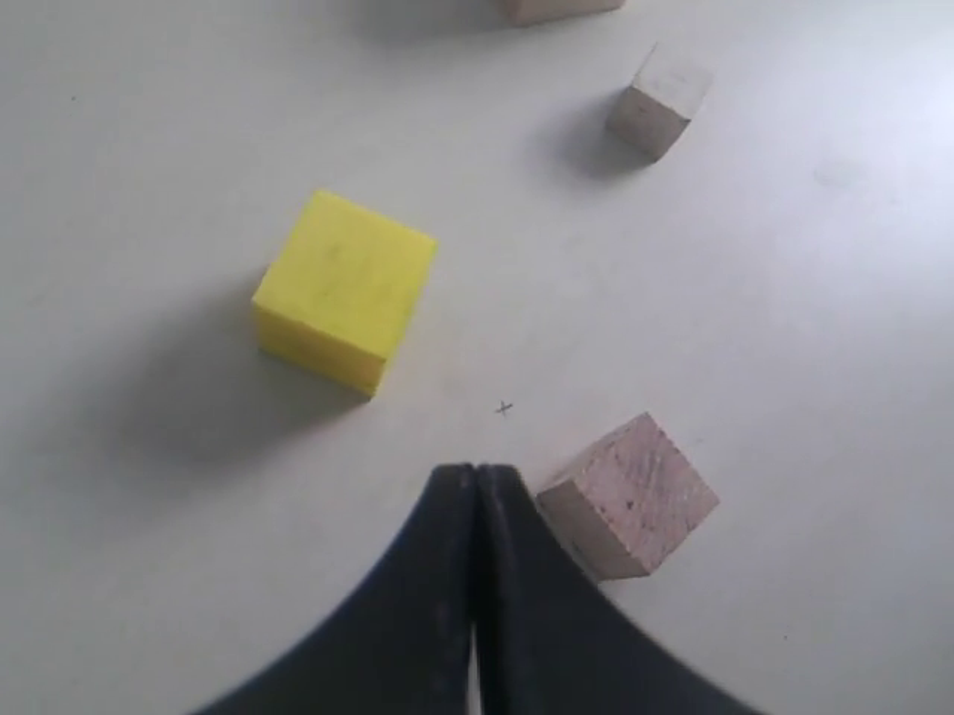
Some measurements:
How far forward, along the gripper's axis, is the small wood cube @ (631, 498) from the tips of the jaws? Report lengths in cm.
Looks like 16.4 centimeters.
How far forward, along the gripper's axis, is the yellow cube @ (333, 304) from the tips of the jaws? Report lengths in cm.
Looks like 18.3 centimeters.
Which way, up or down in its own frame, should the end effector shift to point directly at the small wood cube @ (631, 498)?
For pointing at the small wood cube @ (631, 498), the required vertical shift in the gripper's own frame is down.
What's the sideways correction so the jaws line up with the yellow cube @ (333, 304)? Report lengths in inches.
For the yellow cube @ (333, 304): 2.3 inches to the left.
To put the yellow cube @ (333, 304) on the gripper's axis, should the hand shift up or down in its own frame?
In gripper coordinates, the vertical direction toward the yellow cube @ (333, 304) is down.
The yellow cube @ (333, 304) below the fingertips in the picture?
No.
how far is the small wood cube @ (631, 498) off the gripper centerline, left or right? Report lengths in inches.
About 2.5 inches to the right.
